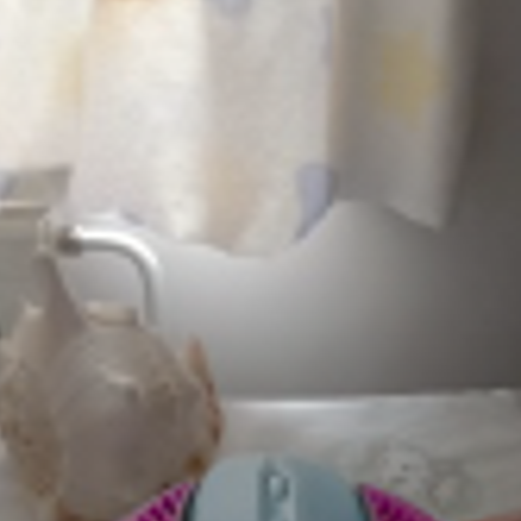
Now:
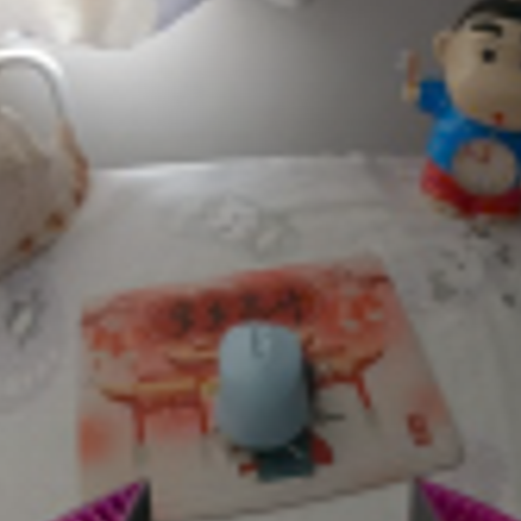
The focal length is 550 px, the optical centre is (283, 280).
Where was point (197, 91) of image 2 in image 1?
[308, 307]
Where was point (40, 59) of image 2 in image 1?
[138, 250]
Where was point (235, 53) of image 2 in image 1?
[355, 270]
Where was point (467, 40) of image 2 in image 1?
out of view
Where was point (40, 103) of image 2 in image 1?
[128, 300]
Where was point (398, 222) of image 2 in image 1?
out of view
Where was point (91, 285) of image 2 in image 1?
out of view
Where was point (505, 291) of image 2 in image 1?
out of view
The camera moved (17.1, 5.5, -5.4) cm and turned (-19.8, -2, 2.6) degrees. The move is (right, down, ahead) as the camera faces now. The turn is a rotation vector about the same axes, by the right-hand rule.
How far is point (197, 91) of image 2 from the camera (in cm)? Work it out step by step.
In image 1: (308, 307)
Lens distortion: too large to triangulate
Estimated depth ≈ 72.9 cm
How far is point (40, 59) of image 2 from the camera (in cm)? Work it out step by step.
In image 1: (138, 250)
Lens distortion: too large to triangulate
Estimated depth ≈ 65.5 cm
